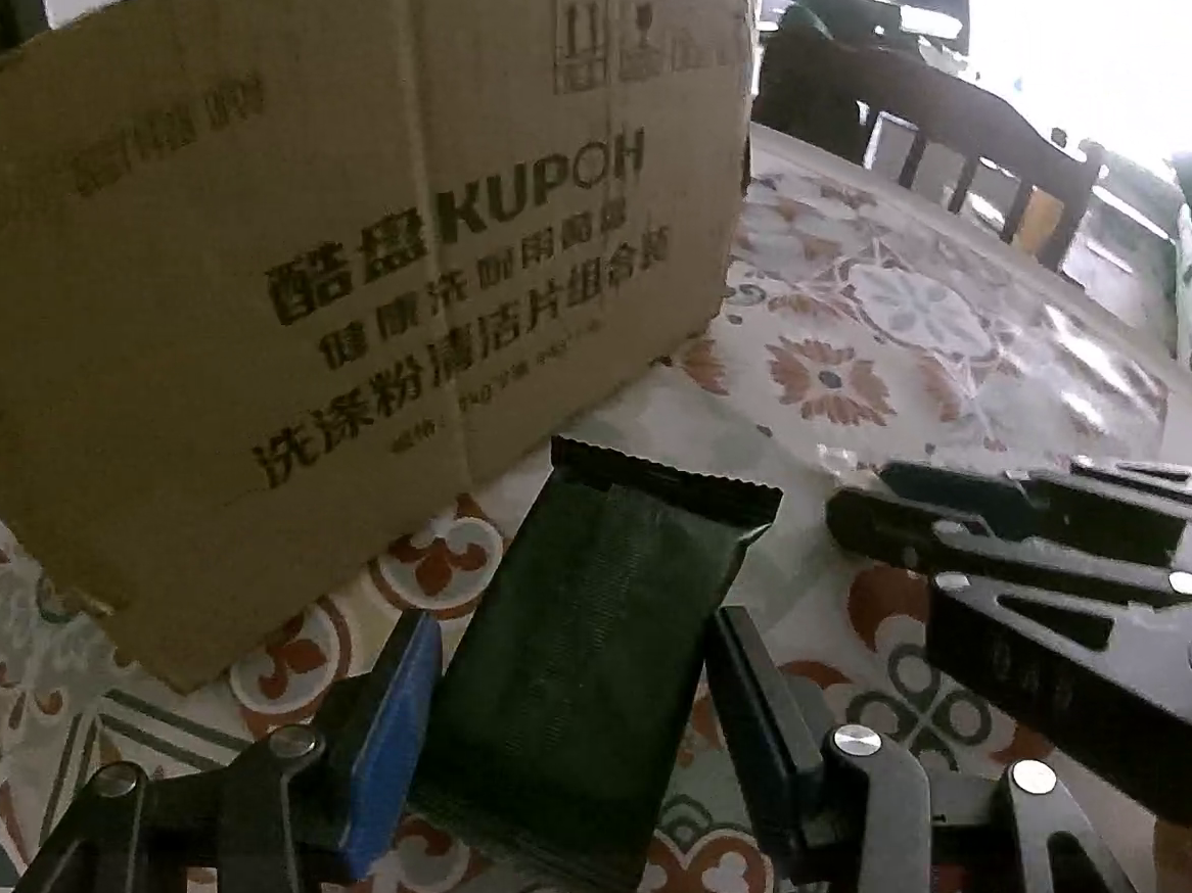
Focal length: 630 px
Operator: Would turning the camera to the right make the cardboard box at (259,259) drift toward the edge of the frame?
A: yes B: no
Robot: A
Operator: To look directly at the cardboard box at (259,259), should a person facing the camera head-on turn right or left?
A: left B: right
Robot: B
